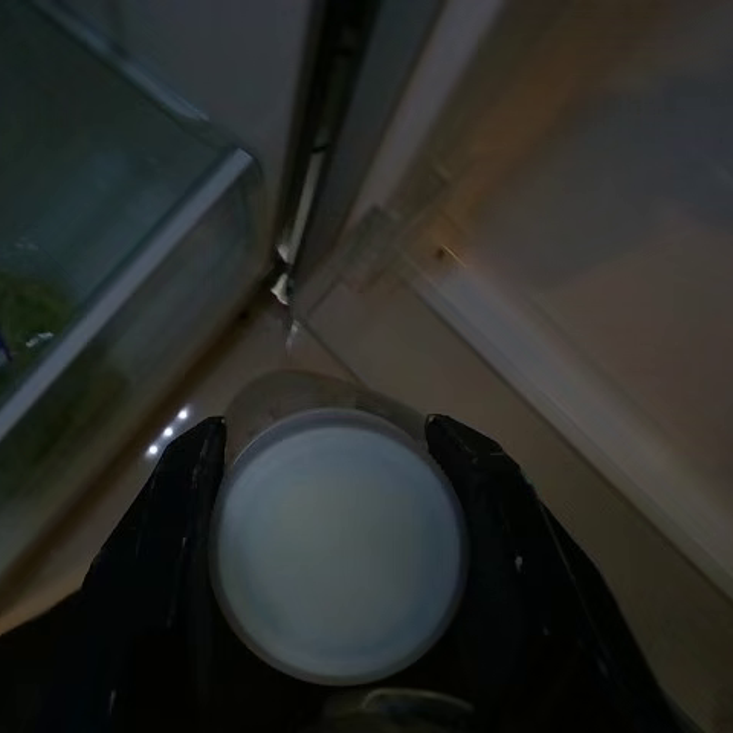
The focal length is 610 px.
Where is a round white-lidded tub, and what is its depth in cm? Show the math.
Pixel: (338, 565)
Opposite edges: (212, 515), (468, 546)
Size in the image = sqrt((468 - 212)^2 + (546 - 515)^2) = 258 px
True size ≈ 3.6 cm
Depth = focal length * true size / size in the image = 610 * 3.6 / 258 = 8.5 cm
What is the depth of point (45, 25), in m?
0.41
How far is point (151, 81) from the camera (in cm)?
38.2
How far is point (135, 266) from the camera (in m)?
0.38
